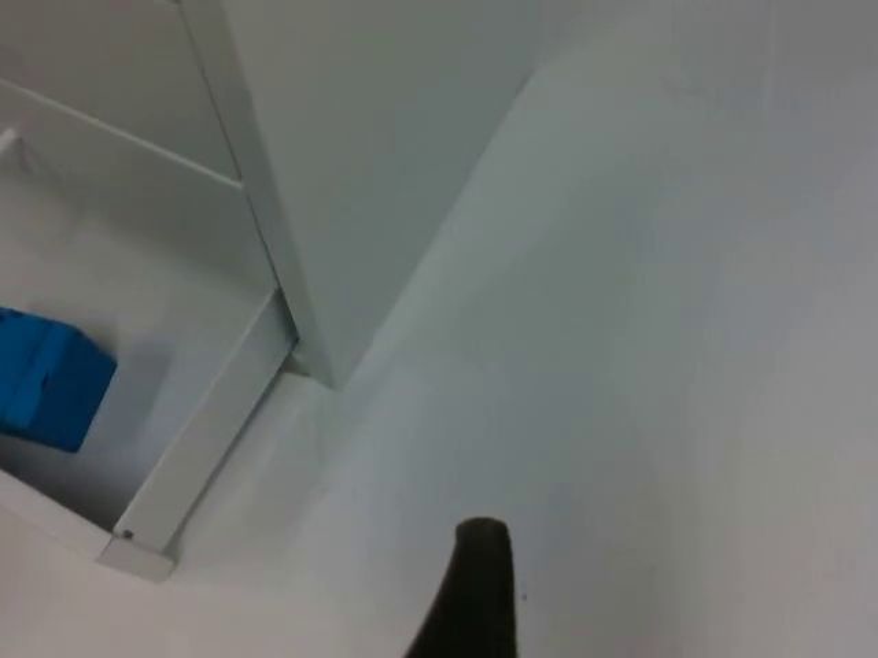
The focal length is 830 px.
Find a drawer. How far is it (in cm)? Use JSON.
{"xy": [132, 246], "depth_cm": 45.7}
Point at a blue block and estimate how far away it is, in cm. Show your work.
Position in the image: (52, 405)
Edges: (33, 440), (84, 337)
Apparent size = √((84 - 33)² + (440 - 337)²) = 115 px
Physical size ≈ 5.3 cm
Depth = focal length × physical size / apparent size = 830 × 5.3 / 115 = 38.3 cm
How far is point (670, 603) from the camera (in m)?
0.391
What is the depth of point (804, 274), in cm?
47.2
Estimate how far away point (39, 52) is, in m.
0.289
